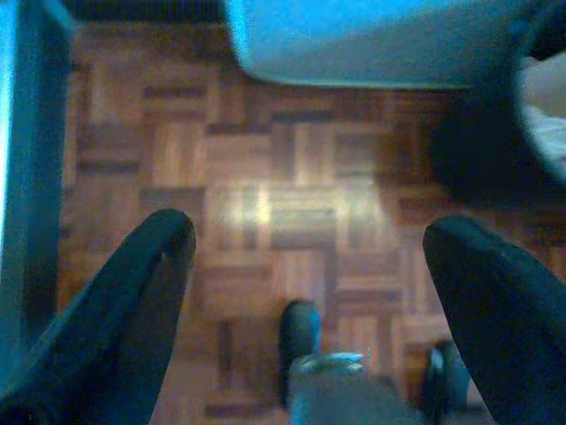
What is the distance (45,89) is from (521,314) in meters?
0.714

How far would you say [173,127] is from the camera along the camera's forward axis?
0.634m

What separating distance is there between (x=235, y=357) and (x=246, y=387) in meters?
0.052

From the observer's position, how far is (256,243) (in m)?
0.622

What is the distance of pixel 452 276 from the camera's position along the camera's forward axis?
88 mm

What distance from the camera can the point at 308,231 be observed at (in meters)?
0.631

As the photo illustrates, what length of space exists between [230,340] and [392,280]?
0.299 meters

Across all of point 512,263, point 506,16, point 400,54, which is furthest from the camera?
point 400,54

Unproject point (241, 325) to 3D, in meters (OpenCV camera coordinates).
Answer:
(-0.074, 0.187, 0.603)

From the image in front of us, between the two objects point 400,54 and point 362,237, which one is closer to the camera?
point 400,54

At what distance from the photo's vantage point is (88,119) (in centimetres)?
62.6

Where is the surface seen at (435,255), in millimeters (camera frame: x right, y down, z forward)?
(40, 11, 96)

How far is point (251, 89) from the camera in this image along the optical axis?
0.649 m

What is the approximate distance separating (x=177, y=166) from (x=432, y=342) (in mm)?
543

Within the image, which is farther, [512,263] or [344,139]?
[344,139]

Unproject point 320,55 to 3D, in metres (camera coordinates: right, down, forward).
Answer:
(0.053, -0.242, 0.538)

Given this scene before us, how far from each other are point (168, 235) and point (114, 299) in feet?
0.073

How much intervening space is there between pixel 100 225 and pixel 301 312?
37.1cm

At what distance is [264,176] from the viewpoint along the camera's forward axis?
2.091 feet

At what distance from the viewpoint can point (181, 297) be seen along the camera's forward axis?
0.091m

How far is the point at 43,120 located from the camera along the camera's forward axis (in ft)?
1.903

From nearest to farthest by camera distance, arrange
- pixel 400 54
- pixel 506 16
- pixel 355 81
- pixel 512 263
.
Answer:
pixel 512 263 < pixel 506 16 < pixel 400 54 < pixel 355 81
